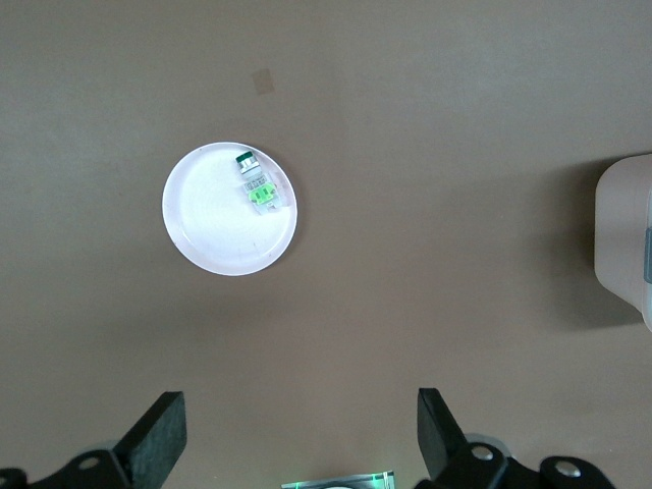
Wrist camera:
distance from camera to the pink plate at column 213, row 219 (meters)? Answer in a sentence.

In this image, the depth of the pink plate at column 213, row 219 is roughly 0.559m.

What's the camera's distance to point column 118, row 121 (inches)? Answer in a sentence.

The camera is separated from point column 118, row 121 by 20.8in.

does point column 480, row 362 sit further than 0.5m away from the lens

Yes.

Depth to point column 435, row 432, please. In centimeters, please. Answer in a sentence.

Point column 435, row 432 appears at a camera distance of 12.3cm.

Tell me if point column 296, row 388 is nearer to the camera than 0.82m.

Yes.

